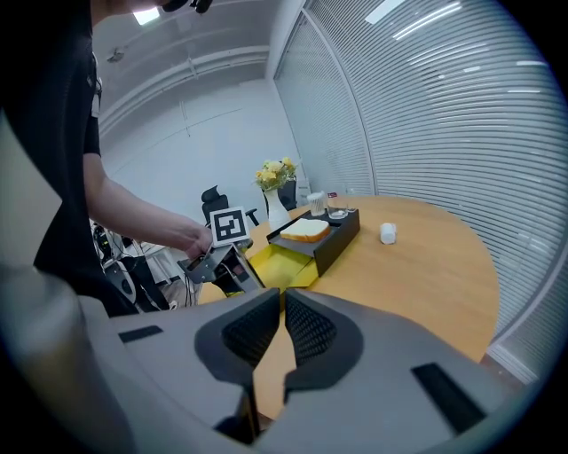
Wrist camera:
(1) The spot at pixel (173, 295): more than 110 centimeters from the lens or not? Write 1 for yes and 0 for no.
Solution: 1
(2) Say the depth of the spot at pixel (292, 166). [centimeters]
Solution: Around 51.4 centimeters.
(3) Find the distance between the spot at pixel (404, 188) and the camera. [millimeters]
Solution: Around 602 millimeters.
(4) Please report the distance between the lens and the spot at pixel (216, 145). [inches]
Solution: Around 62.1 inches.
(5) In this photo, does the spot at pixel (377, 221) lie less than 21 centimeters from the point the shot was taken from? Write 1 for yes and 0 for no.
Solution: 0
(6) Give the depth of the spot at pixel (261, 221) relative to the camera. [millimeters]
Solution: Around 1975 millimeters.
